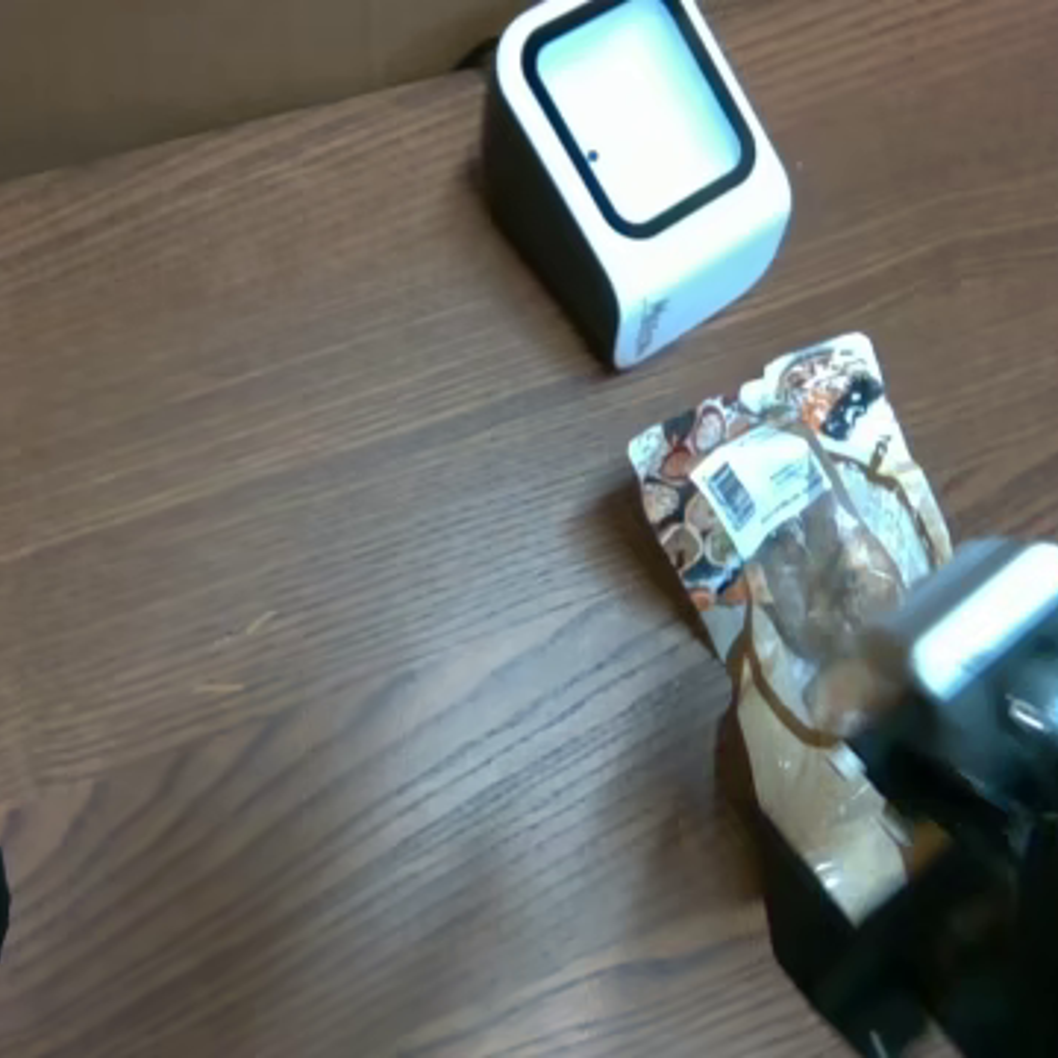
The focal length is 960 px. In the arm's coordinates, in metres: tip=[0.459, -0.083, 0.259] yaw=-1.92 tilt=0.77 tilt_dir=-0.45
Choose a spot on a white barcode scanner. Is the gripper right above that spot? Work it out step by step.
White barcode scanner: at (639, 189)
Where the gripper would land: (420, 846)
Offset right in the image ≈ 0.071 m
Offset up in the image ≈ 0.232 m
Image right, in the arm's axes = (cos(yaw), sin(yaw)) = (cos(-1.92), sin(-1.92)) = (-0.342, -0.940)
Image up, in the arm's axes = (-sin(yaw), cos(yaw)) = (0.940, -0.342)
Move = offset right · image right + offset up · image up = 0.071 · (-0.342, -0.940) + 0.232 · (0.940, -0.342) = (0.194, -0.146) m
Goal = tip + move = (0.459, -0.083) + (0.194, -0.146) = (0.653, -0.229) m
Distance to move = √(0.194² + (-0.146)²) = 0.243 m
Lined up (within 0.02 m)? 0.243 ≥ 0.02, so no
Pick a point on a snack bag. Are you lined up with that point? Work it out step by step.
Snack bag: at (789, 501)
Where the gripper would land: (420, 846)
Offset right in the image ≈ 0.133 m
Offset up in the image ≈ 0.125 m
Image right, in the arm's axes = (cos(yaw), sin(yaw)) = (cos(-1.92), sin(-1.92)) = (-0.342, -0.940)
Image up, in the arm's axes = (-sin(yaw), cos(yaw)) = (0.940, -0.342)
Move = offset right · image right + offset up · image up = 0.133 · (-0.342, -0.940) + 0.125 · (0.940, -0.342) = (0.072, -0.168) m
Goal = tip + move = (0.459, -0.083) + (0.072, -0.168) = (0.531, -0.251) m
Distance to move = √(0.072² + (-0.168)²) = 0.183 m
Lined up (within 0.02 m)? 0.183 ≥ 0.02, so no
